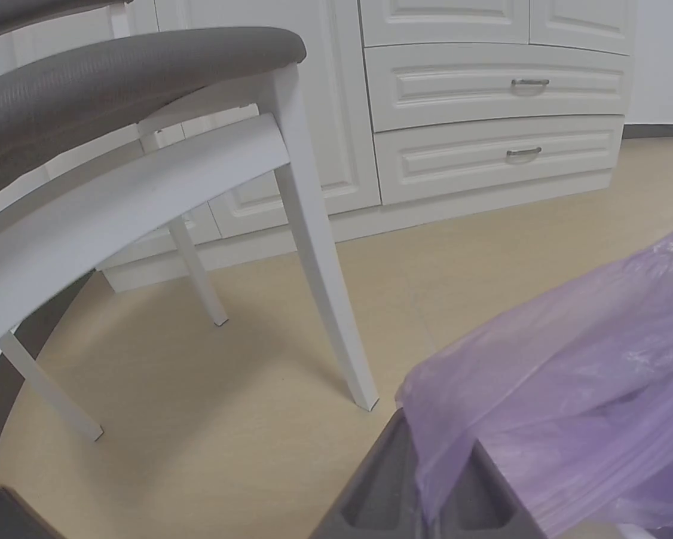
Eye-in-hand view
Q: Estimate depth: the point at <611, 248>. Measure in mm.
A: 534 mm
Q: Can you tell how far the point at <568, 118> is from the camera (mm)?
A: 615 mm
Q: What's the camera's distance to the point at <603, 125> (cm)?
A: 62.1 cm
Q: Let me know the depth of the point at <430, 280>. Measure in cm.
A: 61.5 cm
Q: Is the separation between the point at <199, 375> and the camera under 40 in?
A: yes
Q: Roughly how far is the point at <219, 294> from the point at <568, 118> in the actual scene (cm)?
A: 100.8 cm
